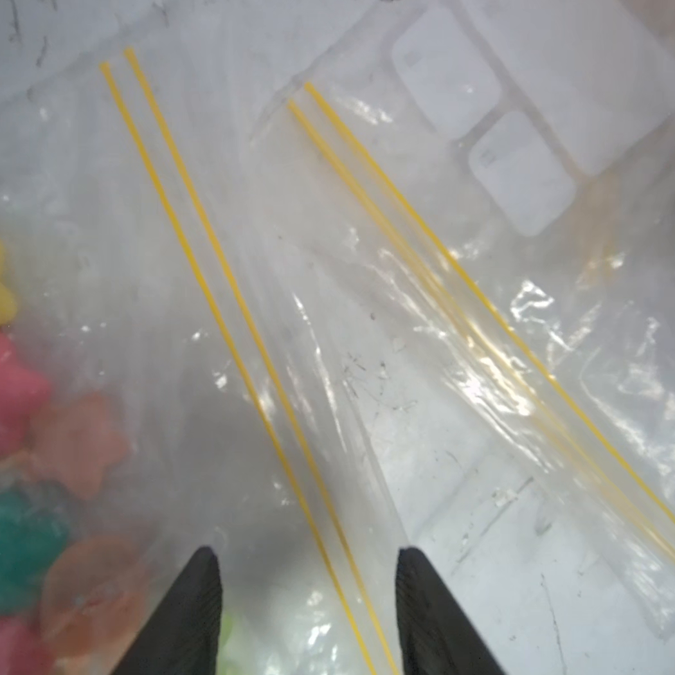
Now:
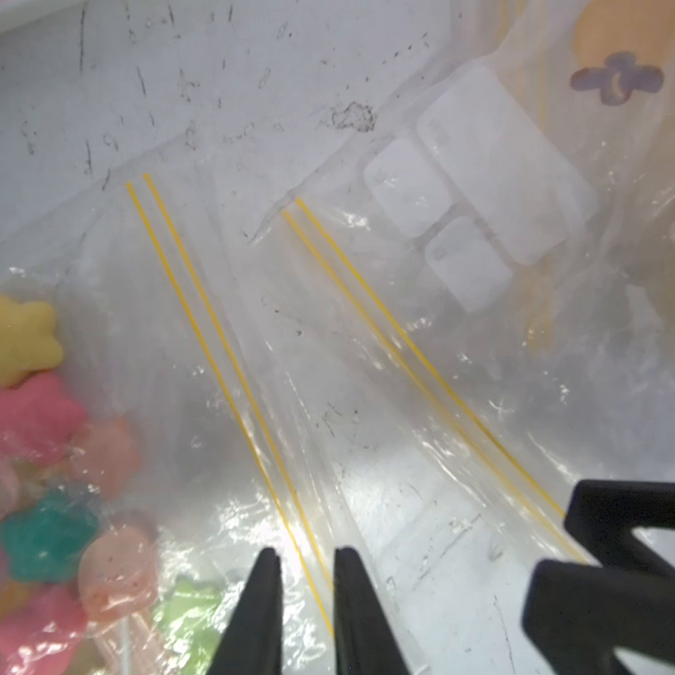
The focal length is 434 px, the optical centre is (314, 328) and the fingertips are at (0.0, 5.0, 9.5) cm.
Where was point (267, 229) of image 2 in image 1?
[267, 128]
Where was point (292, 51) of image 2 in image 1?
out of view
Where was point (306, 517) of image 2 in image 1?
[336, 511]
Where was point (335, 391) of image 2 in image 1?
[356, 339]
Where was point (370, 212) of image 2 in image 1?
[399, 105]
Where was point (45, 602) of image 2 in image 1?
out of view
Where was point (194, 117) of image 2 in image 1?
out of view
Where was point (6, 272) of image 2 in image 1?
out of view
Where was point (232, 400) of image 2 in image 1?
[241, 365]
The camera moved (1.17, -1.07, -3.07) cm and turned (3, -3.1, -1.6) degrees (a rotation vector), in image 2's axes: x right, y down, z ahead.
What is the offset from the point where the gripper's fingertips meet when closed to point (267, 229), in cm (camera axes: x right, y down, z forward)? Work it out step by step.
In image 1: (267, 128)
Lens distortion: small
With the camera's turn undone = (267, 128) rotated by (-3, 3.1, 1.6) degrees = (297, 155)
Shift in y = 155 − 229 = -74 px
Pixels from centre = 155 − 328 = -173 px
Depth = (focal length × move down − pixels from centre × move ahead) / shift = (434 × (-1.07) − (-173) × (-3.07)) / (-74) = (-464.38 − 531.11) / (-74) = -995.49 / (-74) = 13.5 cm
Right of the camera ≈ -1.5 cm
Down from the camera ≈ -2.8 cm
From the fingertips = (right, down, depth) − fingertips = (-1.5, -2.8, 13.5) − (0.0, 5.0, 9.5) = (-1.5, -7.8, 4.0) cm
If I closed now, would that point be between the fingertips? no
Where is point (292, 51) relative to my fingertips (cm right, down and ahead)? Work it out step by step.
In image 1: out of view, so can't triangulate
Depth by eye ≈ 13.6 cm
Right of the camera ≈ -0.7 cm
Down from the camera ≈ -8.1 cm
From the fingertips = (right, down, depth) − fingertips = (-0.7, -8.1, 13.6) − (0.0, 5.0, 9.5) = (-0.7, -13.1, 4.1) cm
If I closed now, would that point be between the fingertips? no
